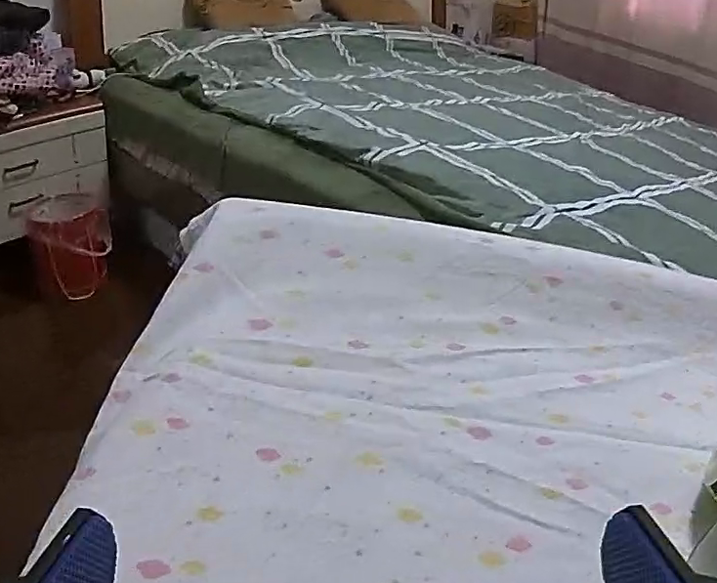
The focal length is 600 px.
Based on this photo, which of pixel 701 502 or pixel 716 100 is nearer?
pixel 701 502

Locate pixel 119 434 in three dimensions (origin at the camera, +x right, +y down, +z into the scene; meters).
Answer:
(-0.101, 0.059, 0.236)

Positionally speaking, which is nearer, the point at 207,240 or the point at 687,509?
the point at 687,509

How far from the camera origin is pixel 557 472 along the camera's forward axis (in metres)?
0.24

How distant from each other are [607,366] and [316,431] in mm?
164

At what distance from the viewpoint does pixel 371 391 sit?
0.899 feet

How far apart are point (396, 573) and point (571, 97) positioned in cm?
221.1

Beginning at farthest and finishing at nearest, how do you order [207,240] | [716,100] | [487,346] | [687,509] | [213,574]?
[716,100]
[207,240]
[487,346]
[687,509]
[213,574]

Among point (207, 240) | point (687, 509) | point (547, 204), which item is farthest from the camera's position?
point (547, 204)

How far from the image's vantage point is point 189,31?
193.4 centimetres

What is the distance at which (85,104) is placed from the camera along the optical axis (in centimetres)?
168.4

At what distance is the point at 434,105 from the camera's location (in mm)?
1597

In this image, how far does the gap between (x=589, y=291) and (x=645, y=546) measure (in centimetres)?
27.8

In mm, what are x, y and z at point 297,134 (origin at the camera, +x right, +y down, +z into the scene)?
(-130, -340, 1260)

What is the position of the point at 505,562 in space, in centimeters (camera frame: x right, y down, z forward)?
(5.4, 9.8, 19.9)

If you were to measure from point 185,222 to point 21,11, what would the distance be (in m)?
0.90

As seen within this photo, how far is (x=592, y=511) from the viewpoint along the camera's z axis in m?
0.22

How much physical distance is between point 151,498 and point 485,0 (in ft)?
12.03

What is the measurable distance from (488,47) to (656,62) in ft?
3.10

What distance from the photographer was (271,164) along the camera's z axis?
48.66 inches

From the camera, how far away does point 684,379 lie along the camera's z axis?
304 mm

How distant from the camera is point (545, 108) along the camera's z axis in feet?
5.87

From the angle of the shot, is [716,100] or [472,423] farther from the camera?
[716,100]
